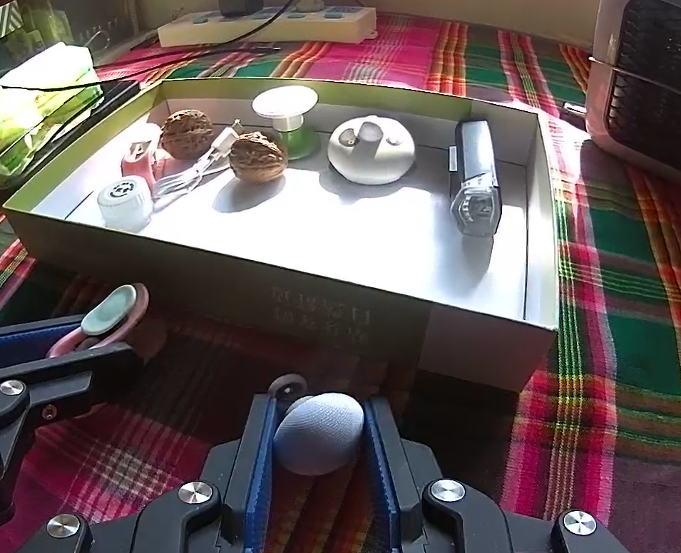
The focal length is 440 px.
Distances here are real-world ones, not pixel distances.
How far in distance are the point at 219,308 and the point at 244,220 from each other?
0.060 metres

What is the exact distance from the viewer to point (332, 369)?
0.148 meters

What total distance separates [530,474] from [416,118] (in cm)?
18.8

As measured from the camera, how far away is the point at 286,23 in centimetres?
39.6

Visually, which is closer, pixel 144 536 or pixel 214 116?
pixel 144 536

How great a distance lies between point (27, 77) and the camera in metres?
0.302

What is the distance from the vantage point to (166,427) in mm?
134

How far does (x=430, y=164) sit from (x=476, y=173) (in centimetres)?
5.4

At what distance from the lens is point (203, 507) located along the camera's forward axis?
7.1 centimetres

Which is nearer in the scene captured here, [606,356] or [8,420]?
[8,420]

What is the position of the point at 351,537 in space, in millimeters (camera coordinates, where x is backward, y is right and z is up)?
(-109, 4, -74)

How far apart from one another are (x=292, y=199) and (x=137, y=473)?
0.142m

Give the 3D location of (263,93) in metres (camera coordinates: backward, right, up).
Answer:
(-0.228, -0.042, 0.103)

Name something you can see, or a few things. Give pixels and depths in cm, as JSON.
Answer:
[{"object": "power strip", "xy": [304, 30], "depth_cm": 39.8}, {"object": "pink case", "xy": [108, 319], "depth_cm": 12.9}]

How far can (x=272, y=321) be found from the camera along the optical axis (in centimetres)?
15.0

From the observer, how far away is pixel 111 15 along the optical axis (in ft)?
1.581

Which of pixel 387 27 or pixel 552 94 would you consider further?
pixel 387 27

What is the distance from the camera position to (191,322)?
163 mm
